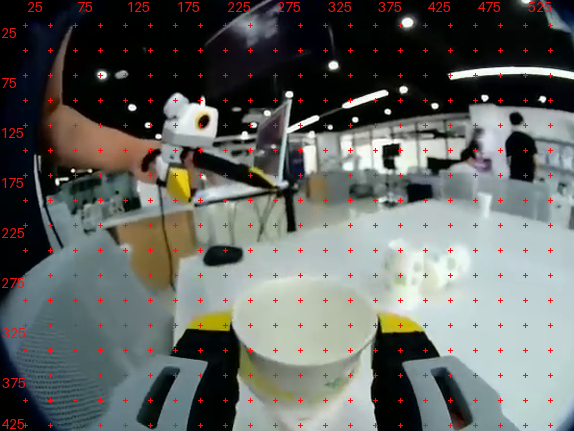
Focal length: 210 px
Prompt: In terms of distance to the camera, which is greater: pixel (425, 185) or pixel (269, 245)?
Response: pixel (425, 185)

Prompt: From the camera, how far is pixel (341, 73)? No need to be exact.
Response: 3.2 meters

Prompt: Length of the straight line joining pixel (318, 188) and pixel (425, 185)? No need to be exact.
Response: 2.8 meters

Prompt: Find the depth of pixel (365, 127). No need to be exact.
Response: 5.4 meters

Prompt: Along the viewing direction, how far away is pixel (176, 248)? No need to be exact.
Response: 1.7 meters

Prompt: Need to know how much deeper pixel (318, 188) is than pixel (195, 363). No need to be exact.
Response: 5.5 meters

